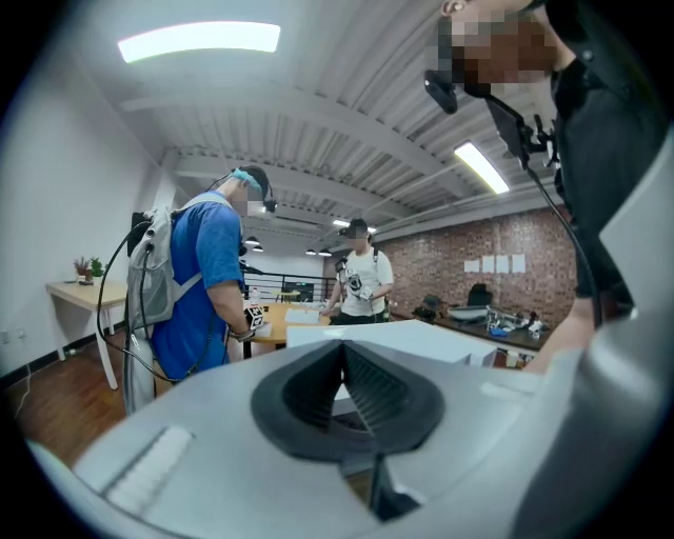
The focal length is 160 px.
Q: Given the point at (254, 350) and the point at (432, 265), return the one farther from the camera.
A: The point at (432, 265) lies farther out.
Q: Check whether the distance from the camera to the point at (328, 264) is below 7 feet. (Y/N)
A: N
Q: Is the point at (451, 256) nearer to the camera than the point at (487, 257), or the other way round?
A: The point at (487, 257) is in front.
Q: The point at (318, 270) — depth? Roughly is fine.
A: That's 17 feet.
